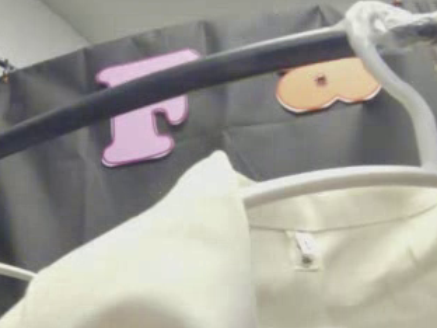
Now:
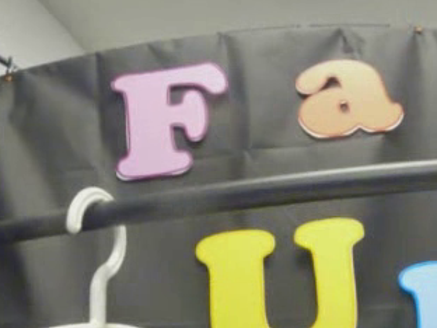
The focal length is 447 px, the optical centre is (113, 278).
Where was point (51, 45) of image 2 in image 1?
[53, 46]
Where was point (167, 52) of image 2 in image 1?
[149, 42]
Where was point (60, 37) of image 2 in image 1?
[69, 39]
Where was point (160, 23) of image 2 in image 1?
[171, 19]
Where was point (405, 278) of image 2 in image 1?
hidden
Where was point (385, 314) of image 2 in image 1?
hidden
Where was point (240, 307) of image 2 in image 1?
hidden
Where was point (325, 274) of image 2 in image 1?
hidden
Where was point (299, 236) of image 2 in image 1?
hidden
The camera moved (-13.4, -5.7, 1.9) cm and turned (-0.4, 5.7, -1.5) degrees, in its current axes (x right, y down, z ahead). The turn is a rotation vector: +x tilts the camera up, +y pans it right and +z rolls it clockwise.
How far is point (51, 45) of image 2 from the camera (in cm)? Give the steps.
Same point in image 1: (53, 46)
Lens distortion: too large to triangulate
Depth ≈ 241.7 cm
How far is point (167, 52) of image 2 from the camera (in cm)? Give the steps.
Same point in image 1: (149, 42)
Lens distortion: too large to triangulate
Depth ≈ 107.5 cm
